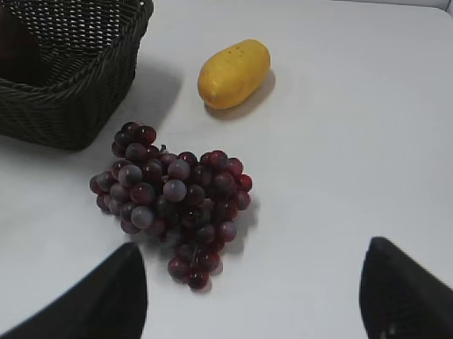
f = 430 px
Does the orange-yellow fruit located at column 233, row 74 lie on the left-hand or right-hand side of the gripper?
Left
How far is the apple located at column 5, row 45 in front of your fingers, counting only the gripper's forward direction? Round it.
37 cm
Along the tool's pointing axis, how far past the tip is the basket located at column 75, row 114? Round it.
31 cm
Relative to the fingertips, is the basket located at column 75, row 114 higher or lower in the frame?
Higher
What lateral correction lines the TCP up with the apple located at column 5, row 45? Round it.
25 cm left
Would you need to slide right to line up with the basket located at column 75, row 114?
No
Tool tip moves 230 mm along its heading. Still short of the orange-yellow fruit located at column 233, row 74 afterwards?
Yes
